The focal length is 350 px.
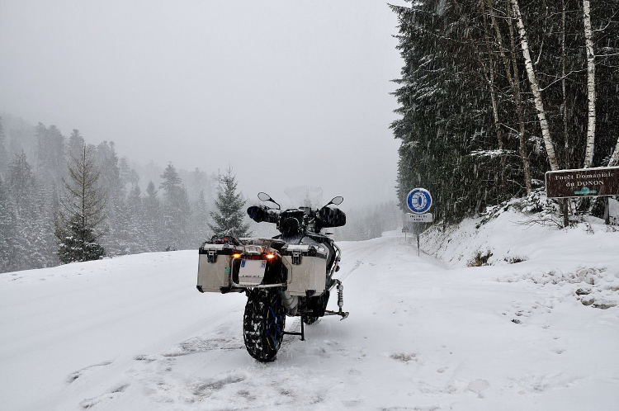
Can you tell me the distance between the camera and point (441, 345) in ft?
14.0

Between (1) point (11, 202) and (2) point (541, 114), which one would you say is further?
(1) point (11, 202)

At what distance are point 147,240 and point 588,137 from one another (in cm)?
5788

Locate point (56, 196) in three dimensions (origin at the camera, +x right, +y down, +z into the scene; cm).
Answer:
(-3979, -136, 5475)

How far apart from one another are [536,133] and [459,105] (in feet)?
10.5

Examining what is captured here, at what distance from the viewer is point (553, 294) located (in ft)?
18.3

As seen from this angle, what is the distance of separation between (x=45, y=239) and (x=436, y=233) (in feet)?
161

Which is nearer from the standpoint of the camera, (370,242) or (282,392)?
(282,392)

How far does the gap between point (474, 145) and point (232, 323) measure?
1205cm

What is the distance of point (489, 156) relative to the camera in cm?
1208

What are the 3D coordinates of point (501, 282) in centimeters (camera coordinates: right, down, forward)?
(369, 148, 669)

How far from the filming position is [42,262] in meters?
43.0

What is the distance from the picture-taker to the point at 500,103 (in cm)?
1310

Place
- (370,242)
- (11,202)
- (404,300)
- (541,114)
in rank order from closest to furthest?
(404,300), (541,114), (370,242), (11,202)

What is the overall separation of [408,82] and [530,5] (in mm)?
8356

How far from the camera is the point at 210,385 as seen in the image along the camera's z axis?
3146 millimetres

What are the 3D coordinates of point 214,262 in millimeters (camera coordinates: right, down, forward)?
(-1021, 606, 3729)

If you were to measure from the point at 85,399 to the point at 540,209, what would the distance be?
11035mm

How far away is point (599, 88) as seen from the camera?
12461 millimetres

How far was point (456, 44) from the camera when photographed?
1400 centimetres

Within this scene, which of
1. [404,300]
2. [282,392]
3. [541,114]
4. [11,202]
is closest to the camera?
[282,392]

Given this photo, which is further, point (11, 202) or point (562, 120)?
point (11, 202)

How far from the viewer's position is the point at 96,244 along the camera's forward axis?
67.9 ft
